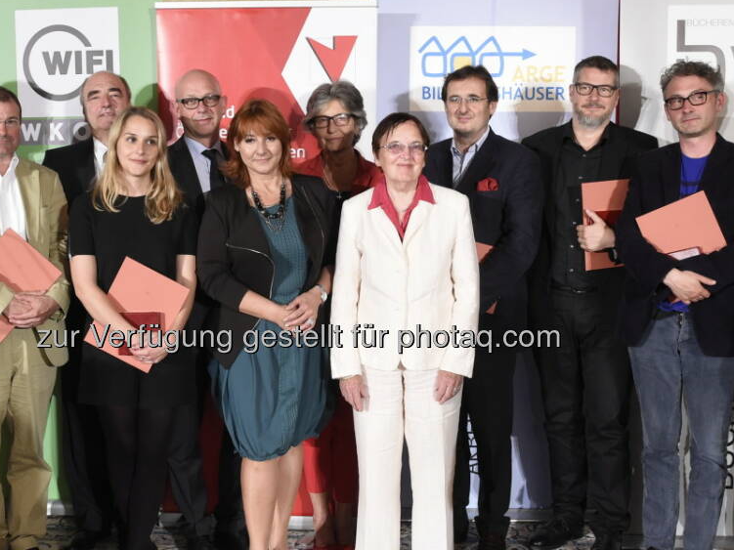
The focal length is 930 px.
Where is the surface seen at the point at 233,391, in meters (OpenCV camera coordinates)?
(-0.42, 0.36, 2.89)

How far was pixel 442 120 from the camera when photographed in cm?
375

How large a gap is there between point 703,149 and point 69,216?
2.05 m

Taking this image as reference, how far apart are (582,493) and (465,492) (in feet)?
1.53

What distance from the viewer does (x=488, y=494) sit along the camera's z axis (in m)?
3.36

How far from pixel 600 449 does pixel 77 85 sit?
8.09ft

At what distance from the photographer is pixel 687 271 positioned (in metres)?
3.01

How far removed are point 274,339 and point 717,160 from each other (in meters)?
1.52

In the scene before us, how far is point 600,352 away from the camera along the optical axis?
11.0ft

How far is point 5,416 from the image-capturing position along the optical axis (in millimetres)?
3140

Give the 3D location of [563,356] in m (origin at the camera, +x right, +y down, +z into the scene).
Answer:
(0.70, 0.29, 3.41)

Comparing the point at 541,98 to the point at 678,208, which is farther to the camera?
the point at 541,98

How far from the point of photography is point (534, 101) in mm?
3754

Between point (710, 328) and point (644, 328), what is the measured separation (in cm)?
20

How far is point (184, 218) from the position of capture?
9.60ft

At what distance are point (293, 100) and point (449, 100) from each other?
70 centimetres

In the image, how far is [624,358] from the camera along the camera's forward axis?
335 centimetres

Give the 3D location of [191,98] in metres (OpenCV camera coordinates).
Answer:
(-0.64, -0.64, 3.33)

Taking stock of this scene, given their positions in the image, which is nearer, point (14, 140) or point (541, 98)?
point (14, 140)

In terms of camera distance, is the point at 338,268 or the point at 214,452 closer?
the point at 338,268

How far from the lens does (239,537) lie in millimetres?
3434
